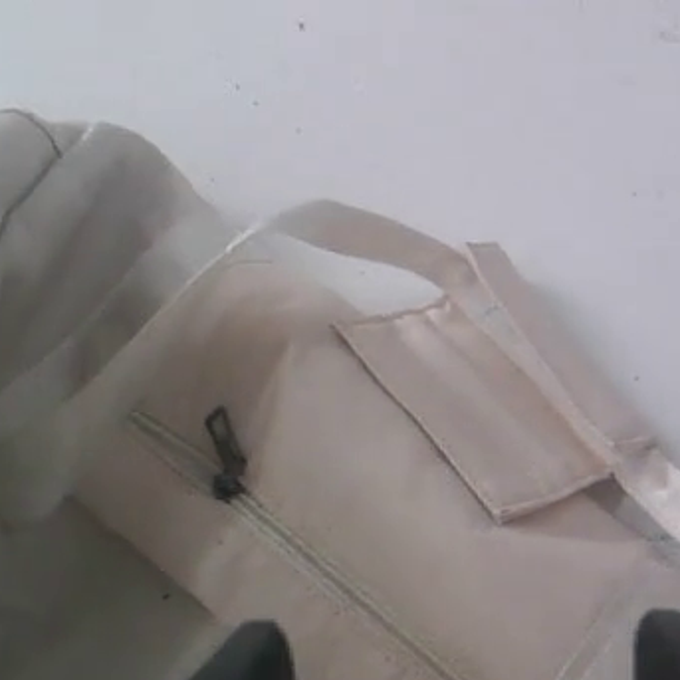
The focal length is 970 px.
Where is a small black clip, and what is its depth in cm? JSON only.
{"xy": [228, 484], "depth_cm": 34.5}
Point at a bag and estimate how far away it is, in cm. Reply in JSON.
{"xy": [117, 451], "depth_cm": 35.1}
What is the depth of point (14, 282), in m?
0.316
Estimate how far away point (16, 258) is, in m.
0.314
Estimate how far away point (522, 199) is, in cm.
43.8
